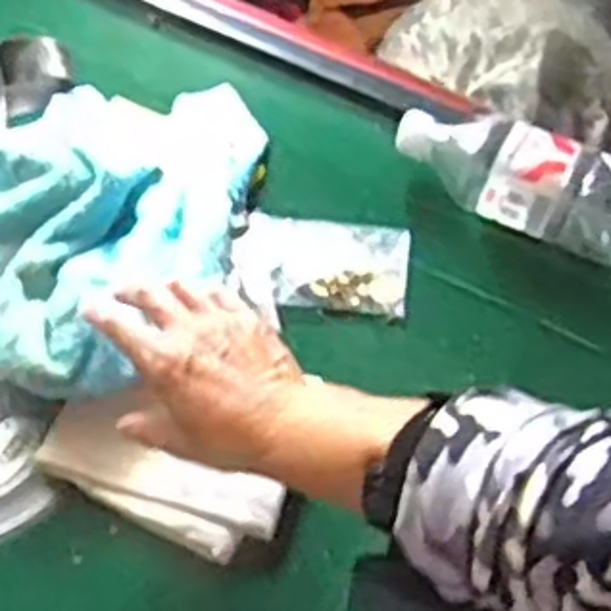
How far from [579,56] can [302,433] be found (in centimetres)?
80.8

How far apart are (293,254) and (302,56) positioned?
219 millimetres

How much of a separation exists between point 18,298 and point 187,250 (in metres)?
0.108

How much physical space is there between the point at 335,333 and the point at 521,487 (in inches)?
12.58

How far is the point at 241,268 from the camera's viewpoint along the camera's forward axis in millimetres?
741

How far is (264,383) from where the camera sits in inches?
21.06

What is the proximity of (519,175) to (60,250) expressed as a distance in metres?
0.312

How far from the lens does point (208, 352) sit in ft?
1.781

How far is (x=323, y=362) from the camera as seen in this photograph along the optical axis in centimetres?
71.3

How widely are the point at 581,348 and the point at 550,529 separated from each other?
34.3 cm

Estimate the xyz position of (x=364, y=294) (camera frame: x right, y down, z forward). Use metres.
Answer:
(0.039, -0.007, 0.738)

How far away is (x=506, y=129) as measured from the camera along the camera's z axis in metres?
0.770

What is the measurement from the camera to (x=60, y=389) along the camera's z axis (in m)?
0.623

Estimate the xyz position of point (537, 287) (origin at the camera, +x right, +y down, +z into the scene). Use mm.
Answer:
(158, -13, 759)

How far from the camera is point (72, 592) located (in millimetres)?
603

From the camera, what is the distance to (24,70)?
0.838 m

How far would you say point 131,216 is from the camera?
0.713m

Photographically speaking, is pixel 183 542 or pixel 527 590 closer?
pixel 527 590

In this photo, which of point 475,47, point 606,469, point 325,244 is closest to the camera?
point 606,469

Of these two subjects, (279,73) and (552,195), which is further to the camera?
(279,73)

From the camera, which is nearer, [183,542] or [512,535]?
[512,535]

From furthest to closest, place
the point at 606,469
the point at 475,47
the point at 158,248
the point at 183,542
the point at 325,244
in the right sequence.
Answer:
the point at 475,47, the point at 325,244, the point at 158,248, the point at 183,542, the point at 606,469

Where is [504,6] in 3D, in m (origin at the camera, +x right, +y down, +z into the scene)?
(0.223, -0.336, 1.243)
